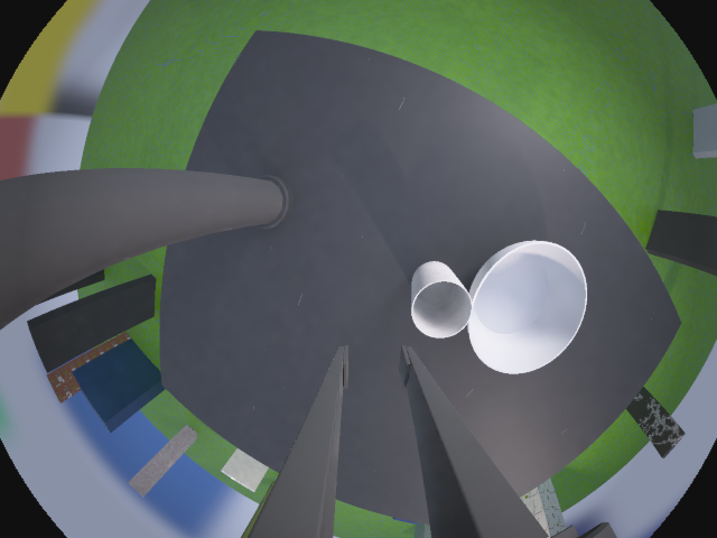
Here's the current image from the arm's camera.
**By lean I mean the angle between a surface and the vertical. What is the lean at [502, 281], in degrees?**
90

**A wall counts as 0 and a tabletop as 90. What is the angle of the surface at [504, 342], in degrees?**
28

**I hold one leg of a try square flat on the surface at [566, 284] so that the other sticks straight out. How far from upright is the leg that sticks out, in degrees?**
71

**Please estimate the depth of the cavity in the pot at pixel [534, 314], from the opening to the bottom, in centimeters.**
8

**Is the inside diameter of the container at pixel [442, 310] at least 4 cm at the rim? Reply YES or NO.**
YES

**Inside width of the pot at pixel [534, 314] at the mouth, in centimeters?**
19

